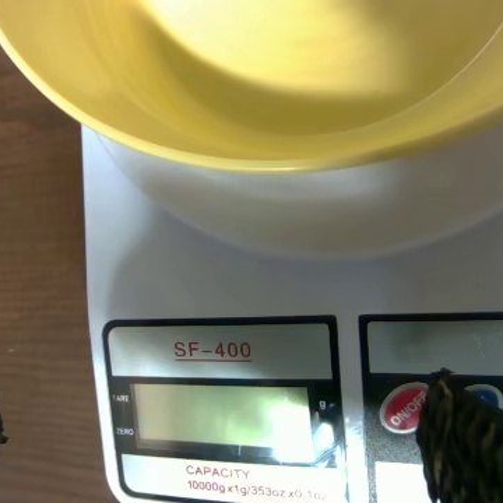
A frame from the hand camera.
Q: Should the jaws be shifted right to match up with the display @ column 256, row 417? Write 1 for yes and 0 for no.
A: 1
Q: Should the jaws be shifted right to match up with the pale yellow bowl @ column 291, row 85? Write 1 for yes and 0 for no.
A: 1
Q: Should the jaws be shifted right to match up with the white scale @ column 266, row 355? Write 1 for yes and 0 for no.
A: 1
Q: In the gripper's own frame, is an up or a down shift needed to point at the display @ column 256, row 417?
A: It's down.
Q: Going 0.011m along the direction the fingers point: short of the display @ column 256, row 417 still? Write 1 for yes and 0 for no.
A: 1
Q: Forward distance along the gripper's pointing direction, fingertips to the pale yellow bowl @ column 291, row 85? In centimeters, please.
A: 4.4cm ahead.
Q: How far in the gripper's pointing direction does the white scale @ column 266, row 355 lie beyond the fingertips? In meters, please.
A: Roughly 0.027m ahead of the tips.
